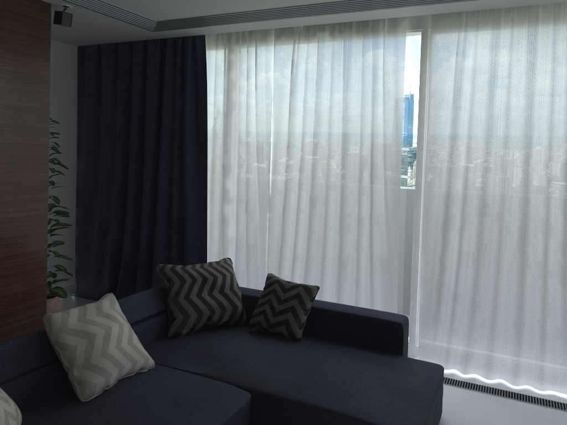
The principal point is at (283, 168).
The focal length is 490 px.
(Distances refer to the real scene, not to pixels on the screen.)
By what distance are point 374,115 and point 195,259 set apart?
2.06 m

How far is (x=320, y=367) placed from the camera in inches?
109

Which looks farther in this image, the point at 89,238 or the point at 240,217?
the point at 89,238

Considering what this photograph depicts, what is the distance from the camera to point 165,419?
7.25 feet

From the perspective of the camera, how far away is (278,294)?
3324 millimetres

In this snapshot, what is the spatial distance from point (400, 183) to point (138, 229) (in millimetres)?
2577

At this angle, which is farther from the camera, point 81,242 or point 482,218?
point 81,242

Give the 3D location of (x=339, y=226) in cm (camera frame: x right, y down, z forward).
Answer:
(45, 46, 388)

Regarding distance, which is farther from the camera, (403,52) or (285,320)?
(403,52)

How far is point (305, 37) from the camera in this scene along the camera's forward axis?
4036 millimetres

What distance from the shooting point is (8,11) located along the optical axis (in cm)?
321

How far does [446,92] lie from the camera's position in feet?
11.5

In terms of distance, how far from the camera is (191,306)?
10.6 ft

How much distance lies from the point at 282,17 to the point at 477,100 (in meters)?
1.53

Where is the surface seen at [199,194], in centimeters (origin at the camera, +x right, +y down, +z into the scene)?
(-76, 23, 442)

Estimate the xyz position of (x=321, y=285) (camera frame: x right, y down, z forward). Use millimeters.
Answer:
(311, 947, 3958)

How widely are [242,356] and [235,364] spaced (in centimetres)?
9

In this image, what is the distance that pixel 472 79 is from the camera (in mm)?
3408

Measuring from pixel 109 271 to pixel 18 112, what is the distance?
6.85 feet

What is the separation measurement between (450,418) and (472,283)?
0.92m

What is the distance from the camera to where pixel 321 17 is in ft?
12.0

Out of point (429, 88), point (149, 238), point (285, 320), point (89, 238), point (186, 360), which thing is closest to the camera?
point (186, 360)

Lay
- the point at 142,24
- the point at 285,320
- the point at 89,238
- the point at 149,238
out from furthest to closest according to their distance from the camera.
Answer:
the point at 89,238
the point at 149,238
the point at 142,24
the point at 285,320
